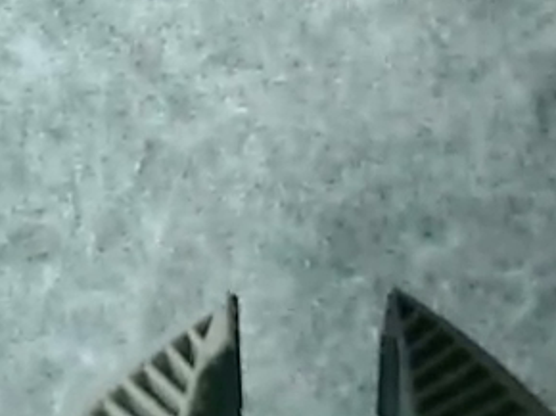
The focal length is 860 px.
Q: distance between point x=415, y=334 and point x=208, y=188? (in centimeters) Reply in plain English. Point x=208, y=188 lies at a distance from point x=415, y=334 of about 4.7 centimetres.
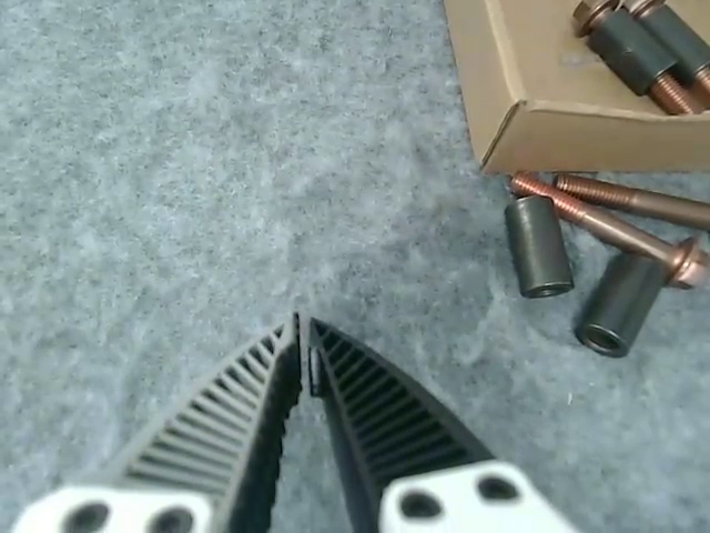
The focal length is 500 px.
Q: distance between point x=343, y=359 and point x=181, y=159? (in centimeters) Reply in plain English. Point x=181, y=159 lies at a distance from point x=343, y=359 of about 10.2 centimetres.
